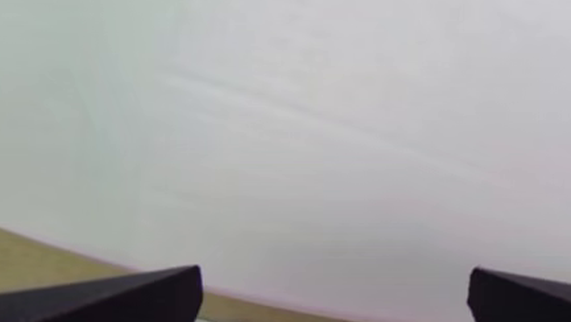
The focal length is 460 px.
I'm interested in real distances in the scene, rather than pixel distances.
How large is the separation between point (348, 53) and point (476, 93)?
0.452 ft

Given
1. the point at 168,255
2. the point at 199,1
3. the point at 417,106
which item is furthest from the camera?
the point at 168,255

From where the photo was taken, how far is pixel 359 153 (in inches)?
17.76

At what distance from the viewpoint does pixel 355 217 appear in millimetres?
493

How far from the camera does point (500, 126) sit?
0.442 meters

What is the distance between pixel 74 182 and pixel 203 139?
154 millimetres

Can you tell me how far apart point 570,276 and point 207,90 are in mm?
596

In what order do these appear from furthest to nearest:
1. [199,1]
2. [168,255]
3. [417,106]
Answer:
[168,255], [417,106], [199,1]

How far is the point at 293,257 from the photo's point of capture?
1.700ft

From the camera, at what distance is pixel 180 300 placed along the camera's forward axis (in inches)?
3.69

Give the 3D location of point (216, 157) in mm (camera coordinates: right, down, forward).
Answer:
(-67, -3, 444)

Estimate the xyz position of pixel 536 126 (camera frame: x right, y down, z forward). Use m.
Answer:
(0.272, -0.039, 0.444)

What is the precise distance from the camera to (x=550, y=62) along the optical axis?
0.402 meters

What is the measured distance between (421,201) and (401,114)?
0.114 meters

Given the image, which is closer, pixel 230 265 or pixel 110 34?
pixel 110 34

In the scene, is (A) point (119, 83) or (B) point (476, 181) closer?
(A) point (119, 83)

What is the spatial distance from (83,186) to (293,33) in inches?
10.57

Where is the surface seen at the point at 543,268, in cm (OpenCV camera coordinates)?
(37.2, 15.9, 57.5)

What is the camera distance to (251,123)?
16.78 inches

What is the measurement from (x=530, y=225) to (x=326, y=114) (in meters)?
0.320

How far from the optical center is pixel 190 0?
1.180ft

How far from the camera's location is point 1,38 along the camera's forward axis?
1.183 feet
